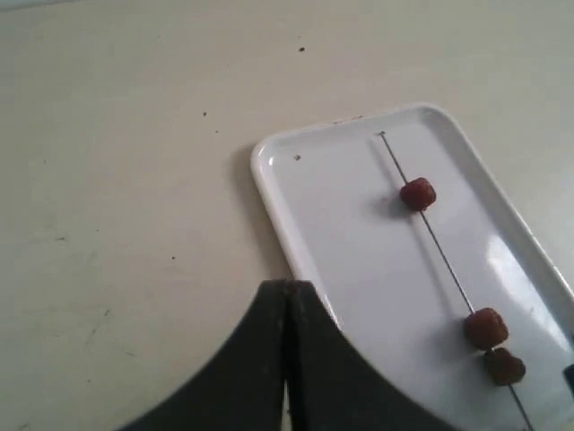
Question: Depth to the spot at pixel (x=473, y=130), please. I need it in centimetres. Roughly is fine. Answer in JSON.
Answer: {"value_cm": 41}

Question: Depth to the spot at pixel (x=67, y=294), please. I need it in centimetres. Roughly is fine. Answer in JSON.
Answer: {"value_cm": 28}

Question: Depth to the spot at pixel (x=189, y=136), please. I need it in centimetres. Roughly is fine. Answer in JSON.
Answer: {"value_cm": 35}

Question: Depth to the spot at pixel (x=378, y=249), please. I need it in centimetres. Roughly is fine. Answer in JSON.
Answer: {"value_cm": 33}

